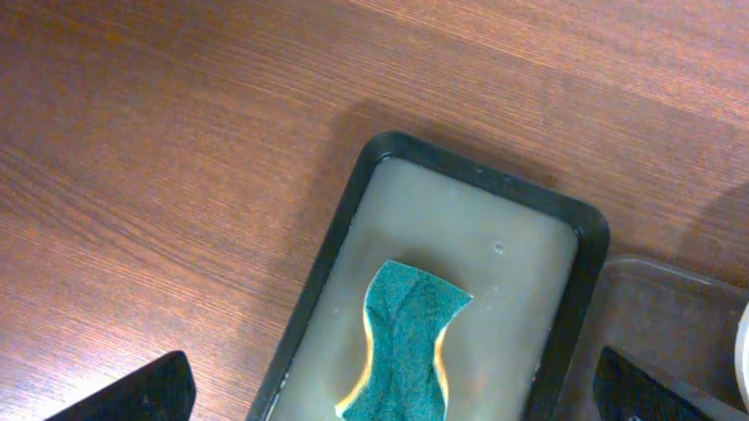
Q: To get my fingers lined up with the narrow dark tray @ (391,145), which way and how far do I move sideways (cm)? Digits only. Use signs: + is left.
A: 0.4
Q: Check whether the brown tray @ (665,312) sits less than 60 centimetres away from the jaw tips.
A: yes
Q: How far must the end effector move forward until its tips are level with the narrow dark tray @ (391,145) (cm)? Digits only.
A: 24.2
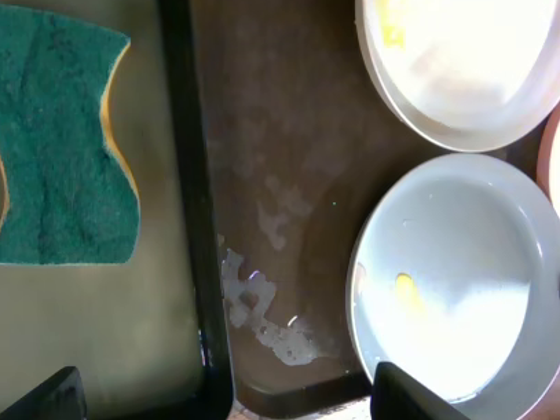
Q: To get my fingers lined up with the green-and-yellow sponge @ (39,58), which way and how far do I move sideways (cm)? Digits only. Use signs: + is left.
A: 8.5
Q: Check whether the brown tray @ (314,148) sits less than 33 centimetres away from the jaw tips.
A: yes
Q: How far must the end effector move forward until its tips are level with the green-and-yellow sponge @ (39,58) (cm)? Digits only.
A: 14.2
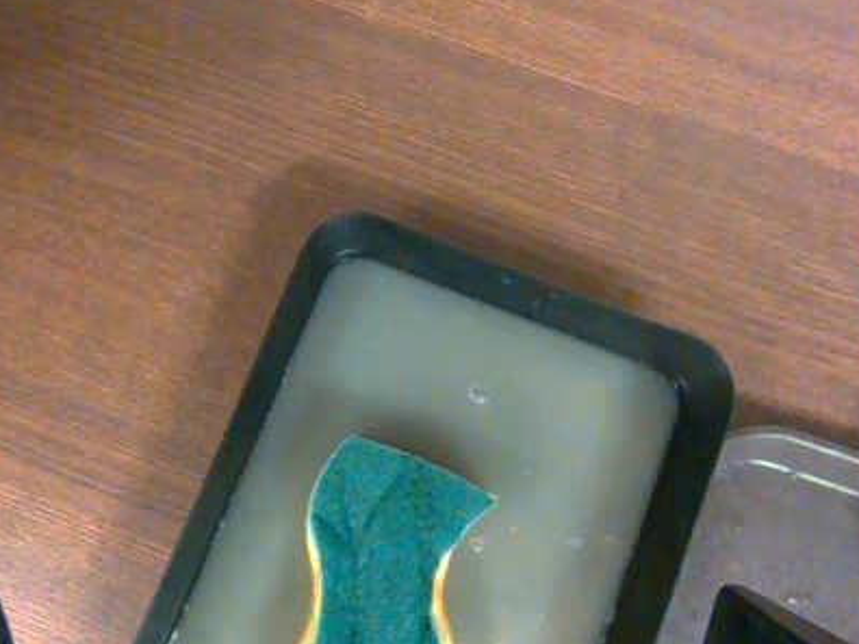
Q: To get my fingers lined up with the narrow dark tray @ (350,237), which way and how far do I move sideways (cm)? Digits only. Count left as positive.
A: 0.6
Q: How far must the end effector move forward until its tips are level with the narrow dark tray @ (350,237) (cm)? Digits only.
A: 24.3
